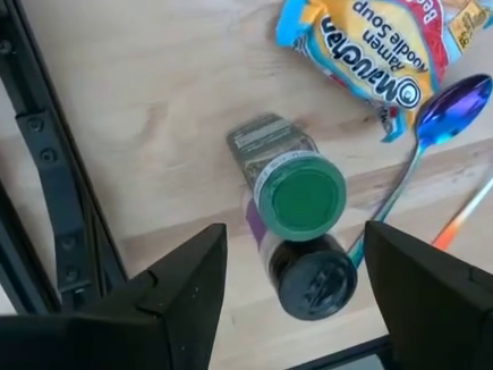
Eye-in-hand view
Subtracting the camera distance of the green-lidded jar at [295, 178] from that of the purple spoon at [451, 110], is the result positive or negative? positive
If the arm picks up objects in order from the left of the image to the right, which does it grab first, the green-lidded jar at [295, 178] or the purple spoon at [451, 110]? the green-lidded jar
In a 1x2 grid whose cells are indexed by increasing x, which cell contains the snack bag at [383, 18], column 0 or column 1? column 1
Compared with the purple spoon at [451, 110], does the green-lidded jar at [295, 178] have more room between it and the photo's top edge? yes
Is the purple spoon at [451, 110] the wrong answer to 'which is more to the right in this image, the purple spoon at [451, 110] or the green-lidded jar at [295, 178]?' no
